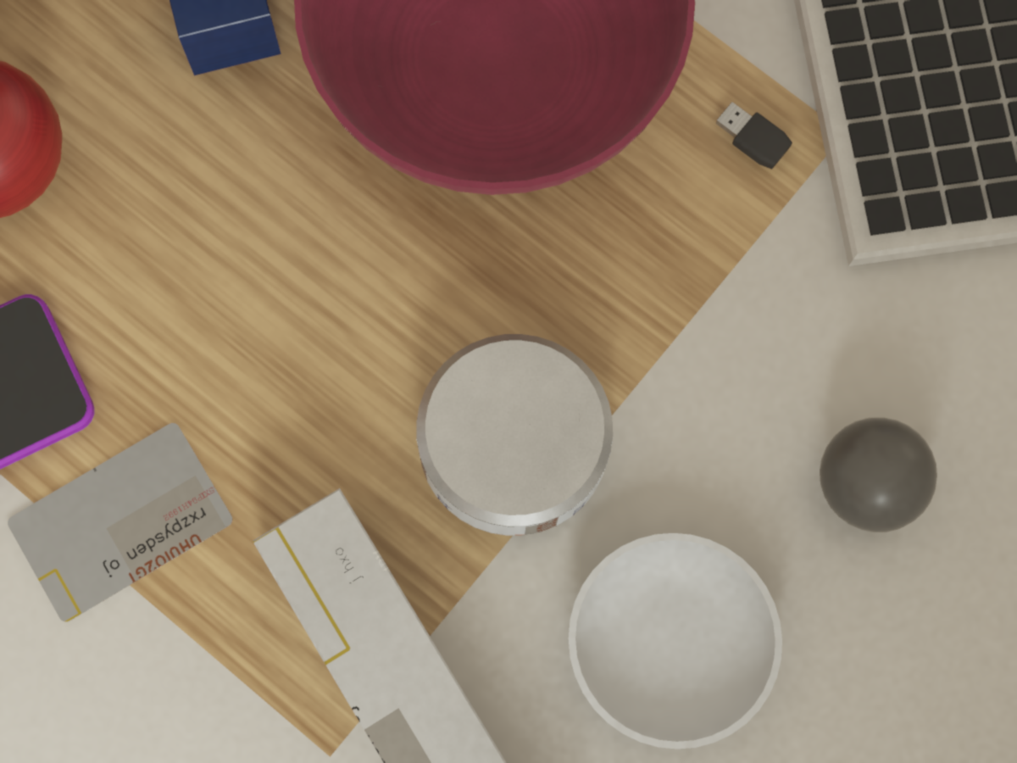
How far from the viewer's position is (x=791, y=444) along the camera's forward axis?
75.6 cm

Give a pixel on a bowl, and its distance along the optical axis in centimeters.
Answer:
(675,641), 73.0 centimeters

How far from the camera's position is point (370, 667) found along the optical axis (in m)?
0.69

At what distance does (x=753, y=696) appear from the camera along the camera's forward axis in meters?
0.71

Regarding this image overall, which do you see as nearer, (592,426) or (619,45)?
(592,426)

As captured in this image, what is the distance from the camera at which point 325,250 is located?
2.541 feet

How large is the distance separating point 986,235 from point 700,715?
0.835 feet

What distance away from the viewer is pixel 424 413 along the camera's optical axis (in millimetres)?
722

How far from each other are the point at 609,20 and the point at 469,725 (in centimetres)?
33.4

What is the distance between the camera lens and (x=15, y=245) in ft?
2.54

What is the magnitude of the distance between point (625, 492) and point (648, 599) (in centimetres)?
4.9

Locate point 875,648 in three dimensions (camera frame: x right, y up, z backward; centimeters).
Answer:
(16.1, -11.7, -73.5)

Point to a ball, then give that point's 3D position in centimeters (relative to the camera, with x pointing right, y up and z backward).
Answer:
[878, 475], at (15.5, -3.9, -70.3)

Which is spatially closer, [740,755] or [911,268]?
[740,755]

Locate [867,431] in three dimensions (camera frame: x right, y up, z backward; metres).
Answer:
(0.153, -0.021, -0.714)

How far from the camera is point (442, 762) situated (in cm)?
68.5

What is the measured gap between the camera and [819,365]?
765 millimetres

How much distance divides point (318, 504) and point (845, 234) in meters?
0.27

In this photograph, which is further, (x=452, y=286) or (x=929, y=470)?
(x=452, y=286)
